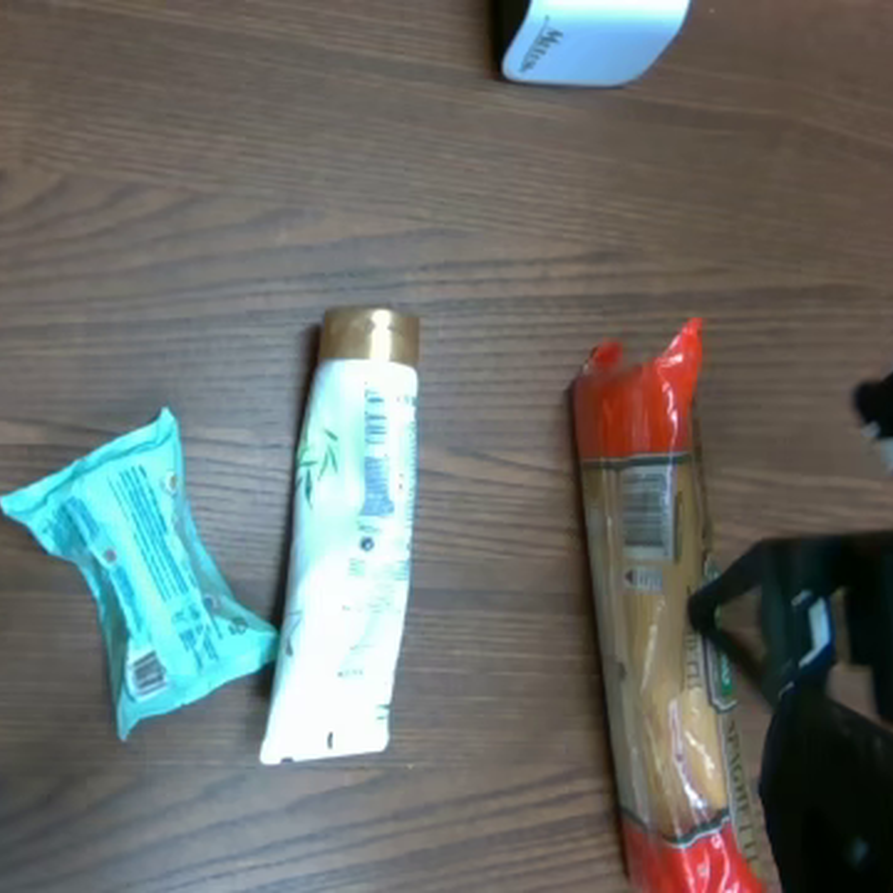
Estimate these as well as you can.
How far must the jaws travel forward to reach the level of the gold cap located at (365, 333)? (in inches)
11.4
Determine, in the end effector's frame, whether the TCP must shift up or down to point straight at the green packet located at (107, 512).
down
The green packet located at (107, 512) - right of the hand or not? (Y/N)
N
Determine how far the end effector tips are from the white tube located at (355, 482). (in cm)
27.2
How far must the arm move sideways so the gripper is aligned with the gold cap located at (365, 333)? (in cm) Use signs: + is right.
1.8
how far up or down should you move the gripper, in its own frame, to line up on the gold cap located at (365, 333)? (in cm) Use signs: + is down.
4.5
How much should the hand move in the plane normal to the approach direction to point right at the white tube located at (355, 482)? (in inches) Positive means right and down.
(0.5, 4.0)
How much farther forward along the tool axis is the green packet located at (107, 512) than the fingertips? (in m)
0.232
